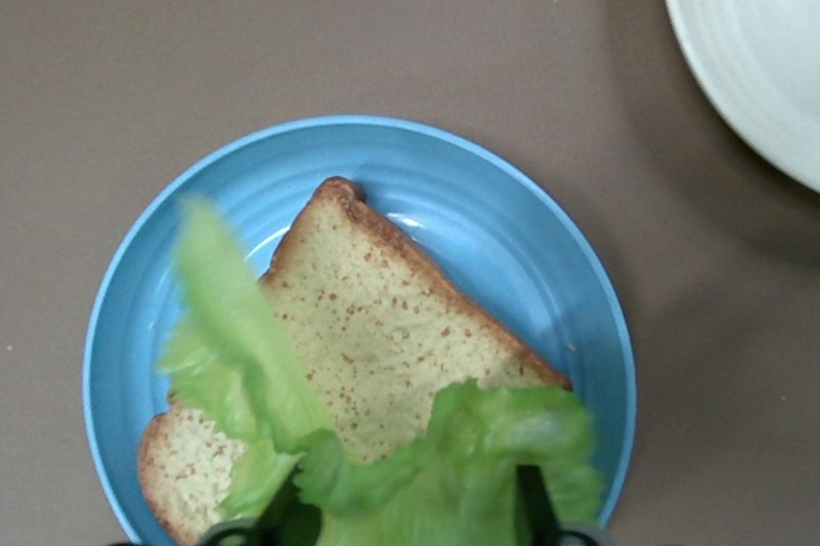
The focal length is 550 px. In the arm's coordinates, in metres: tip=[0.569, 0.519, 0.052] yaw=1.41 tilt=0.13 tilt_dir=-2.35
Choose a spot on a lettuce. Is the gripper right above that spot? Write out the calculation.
Lettuce: at (417, 545)
Spot straight below the gripper: (421, 492)
Error right in the image ≈ 0.002 m
Error up in the image ≈ -0.005 m
Image right, in the arm's axes = (cos(yaw), sin(yaw)) = (cos(1.41), sin(1.41)) = (0.160, 0.987)
Image up, in the arm's axes = (-sin(yaw), cos(yaw)) = (-0.987, 0.160)
Move = error right · image right + error up · image up = 0.002 · (0.160, 0.987) + (-0.005) · (-0.987, 0.160) = (0.005, 0.001) m
Goal = tip + move = (0.569, 0.519) + (0.005, 0.001) = (0.574, 0.520) m
Distance to move = √(0.005² + 0.001²) = 0.005 m
Lined up (within 0.02 m)? 0.005 < 0.02, so yes
